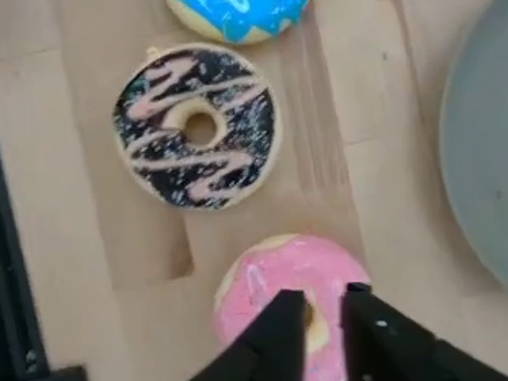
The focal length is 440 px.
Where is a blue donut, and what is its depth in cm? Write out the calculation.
Position in the image: (248, 6)
Edges: (174, 10), (301, 10)
Apparent size = 301 - 174 = 127 px
True size ≈ 6.3 cm
Distance = focal length * true size / apparent size = 440 * 6.3 / 127 = 21.8 cm
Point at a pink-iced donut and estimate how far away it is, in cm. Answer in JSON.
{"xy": [297, 262], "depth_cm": 21.7}
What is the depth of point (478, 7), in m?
0.237
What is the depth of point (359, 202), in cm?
24.1
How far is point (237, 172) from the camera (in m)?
0.211
